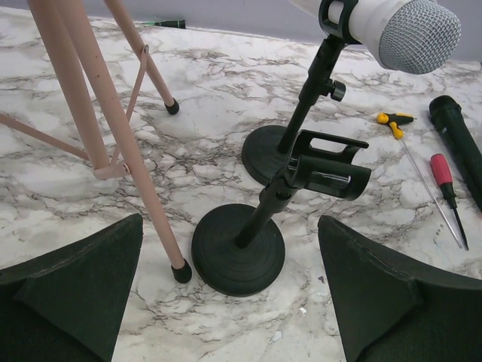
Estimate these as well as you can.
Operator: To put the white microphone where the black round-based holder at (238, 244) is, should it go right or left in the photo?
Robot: left
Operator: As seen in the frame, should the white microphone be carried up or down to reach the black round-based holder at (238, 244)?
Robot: down
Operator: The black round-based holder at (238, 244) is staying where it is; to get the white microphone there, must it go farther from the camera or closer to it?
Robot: farther
